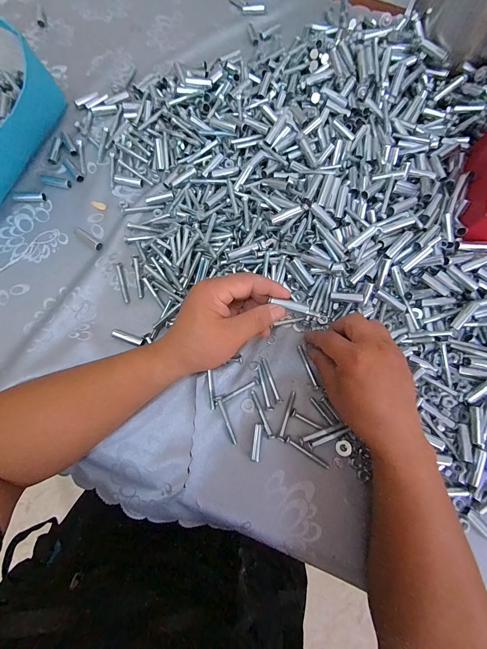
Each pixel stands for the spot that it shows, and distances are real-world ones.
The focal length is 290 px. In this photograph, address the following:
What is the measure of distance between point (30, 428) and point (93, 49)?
1.962 feet

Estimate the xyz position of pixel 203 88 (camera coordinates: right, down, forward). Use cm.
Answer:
(-5.8, -34.4, 41.7)

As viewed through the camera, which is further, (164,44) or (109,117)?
(164,44)

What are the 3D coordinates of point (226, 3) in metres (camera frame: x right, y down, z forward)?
(-0.030, -0.577, 0.512)

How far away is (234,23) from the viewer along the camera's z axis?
0.501 metres

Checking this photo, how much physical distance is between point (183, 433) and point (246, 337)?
14.3 centimetres

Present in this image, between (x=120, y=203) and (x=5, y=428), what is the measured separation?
0.984 ft

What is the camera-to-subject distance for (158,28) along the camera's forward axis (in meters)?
0.497

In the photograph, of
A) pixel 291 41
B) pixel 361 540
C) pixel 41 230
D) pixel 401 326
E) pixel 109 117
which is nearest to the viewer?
pixel 361 540

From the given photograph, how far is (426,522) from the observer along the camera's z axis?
241 millimetres

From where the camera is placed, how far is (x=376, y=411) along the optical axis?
25.5 cm

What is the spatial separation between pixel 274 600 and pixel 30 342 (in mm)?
494

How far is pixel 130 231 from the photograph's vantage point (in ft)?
1.265

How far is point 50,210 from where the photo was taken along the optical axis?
15.62 inches

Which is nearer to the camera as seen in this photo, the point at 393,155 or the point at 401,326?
the point at 401,326

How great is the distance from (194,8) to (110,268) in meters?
0.523

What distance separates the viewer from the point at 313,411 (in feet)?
1.092

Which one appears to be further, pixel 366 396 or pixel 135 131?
pixel 135 131

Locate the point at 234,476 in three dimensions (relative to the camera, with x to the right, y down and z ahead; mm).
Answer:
(-10, 169, 316)

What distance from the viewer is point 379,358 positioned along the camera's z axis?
269 millimetres

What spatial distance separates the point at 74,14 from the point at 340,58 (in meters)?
0.465

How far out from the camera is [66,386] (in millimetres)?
270

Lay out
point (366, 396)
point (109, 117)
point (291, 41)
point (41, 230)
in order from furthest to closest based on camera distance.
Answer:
1. point (291, 41)
2. point (109, 117)
3. point (41, 230)
4. point (366, 396)
